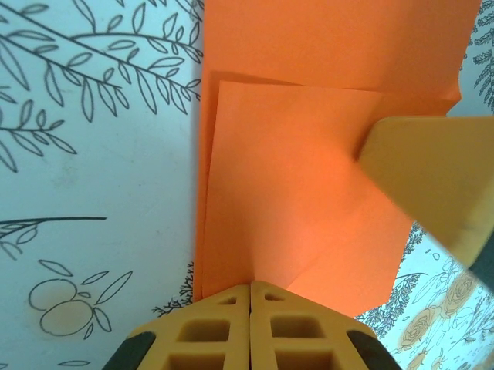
**Must the end effector translate rightward to align with the orange sheet seen at (405, 48)? Reply YES or NO.**
YES

**What distance separates the orange sheet seen at (405, 48) from the camera? (in centimeters)**
It's roughly 8.9 cm from the lens.

